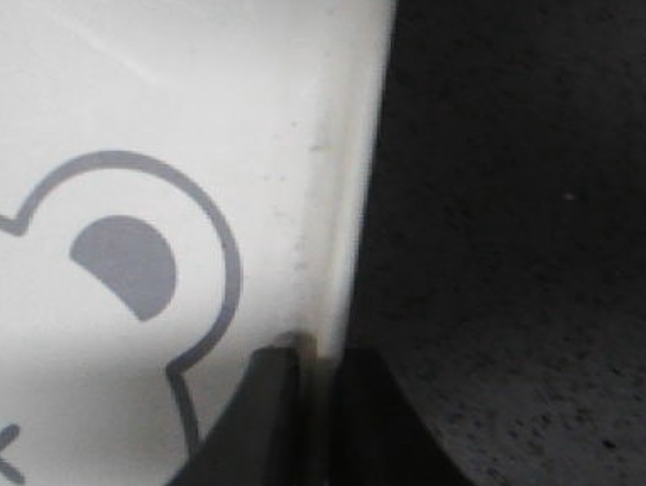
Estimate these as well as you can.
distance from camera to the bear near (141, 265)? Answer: Its depth is about 13.1 cm.
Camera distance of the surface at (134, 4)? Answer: The depth is 12.6 cm.
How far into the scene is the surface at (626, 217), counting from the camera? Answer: That's 25.7 cm.
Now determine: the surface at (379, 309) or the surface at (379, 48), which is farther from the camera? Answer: The surface at (379, 309), by depth.
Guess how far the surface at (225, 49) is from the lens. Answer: The camera is 12.7 cm from the surface at (225, 49).
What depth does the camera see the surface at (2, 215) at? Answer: About 13.0 cm from the camera.
